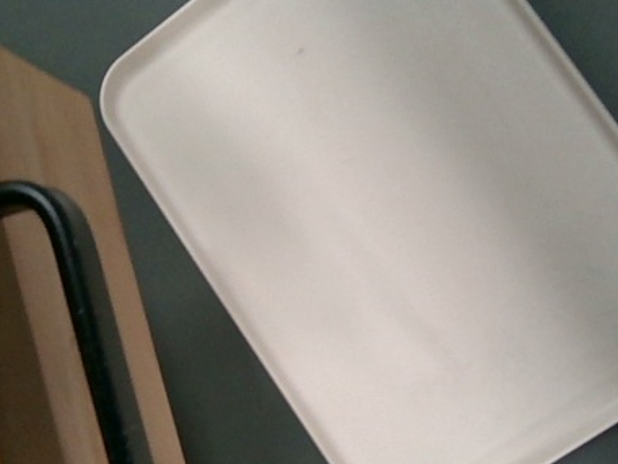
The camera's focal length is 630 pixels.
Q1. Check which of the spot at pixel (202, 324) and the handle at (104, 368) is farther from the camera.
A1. The spot at pixel (202, 324)

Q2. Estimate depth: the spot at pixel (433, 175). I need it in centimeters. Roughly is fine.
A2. ~41 centimeters

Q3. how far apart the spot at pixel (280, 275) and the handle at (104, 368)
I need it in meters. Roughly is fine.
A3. ~0.27 meters

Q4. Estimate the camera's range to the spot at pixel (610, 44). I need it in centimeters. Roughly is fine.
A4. ~40 centimeters

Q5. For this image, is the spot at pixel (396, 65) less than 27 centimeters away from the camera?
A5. No

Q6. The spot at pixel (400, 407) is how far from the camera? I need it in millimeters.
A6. ~409 millimeters

